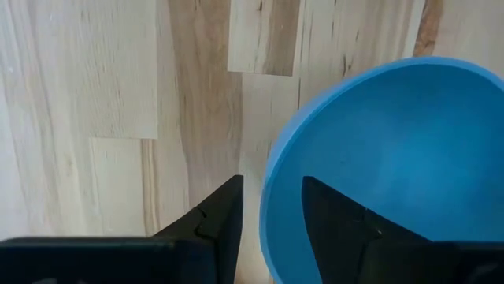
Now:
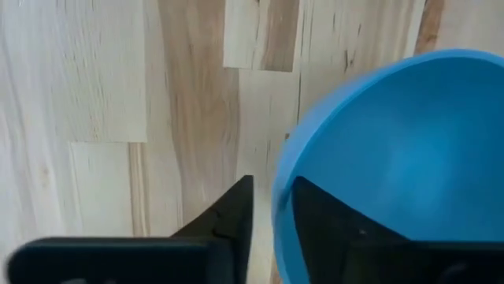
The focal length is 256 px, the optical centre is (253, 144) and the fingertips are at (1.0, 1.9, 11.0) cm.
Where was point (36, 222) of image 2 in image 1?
[61, 207]
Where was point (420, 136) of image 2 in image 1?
[412, 138]
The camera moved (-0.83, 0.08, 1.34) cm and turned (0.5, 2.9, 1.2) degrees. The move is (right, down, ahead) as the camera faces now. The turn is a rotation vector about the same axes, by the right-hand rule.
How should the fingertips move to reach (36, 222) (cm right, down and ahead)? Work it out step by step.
Match in image 1: (61, 207)
Lens distortion: small
Without the rotation = (61, 207) rotated by (-0.5, -2.9, -1.2) degrees = (41, 216)
Parallax in y = 216 - 222 = -6 px, too small to triangulate
Estimated depth ≈ 15.7 cm
Right of the camera ≈ -13.5 cm
Down from the camera ≈ 4.8 cm
From the fingertips = (right, down, depth) - fingertips = (-13.5, 4.8, 15.7) - (1.0, 1.9, 11.0) = (-14.5, 2.9, 4.7) cm
Would the fingertips close on that exact spot? no
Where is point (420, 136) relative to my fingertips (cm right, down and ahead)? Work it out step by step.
Match in image 1: (412, 138)
Lens distortion: small
Without the rotation = (412, 138) rotated by (-0.5, -2.9, -1.2) degrees = (394, 137)
Parallax in x = 394 - 420 = -26 px
Pixels from centre = 394 - 253 = 141 px
Depth = (focal length × move right - pixels from centre × move ahead) / parallax = (256 × (-0.83) - 141 × 1.34) / (-26) = (-212.48 - 188.94) / (-26) = -401.42 / (-26) = 15.4 cm
Right of the camera ≈ 10.2 cm
Down from the camera ≈ -0.5 cm
From the fingertips = (right, down, depth) - fingertips = (10.2, -0.5, 15.4) - (1.0, 1.9, 11.0) = (9.2, -2.4, 4.4) cm
Would the fingertips close on that exact spot? no
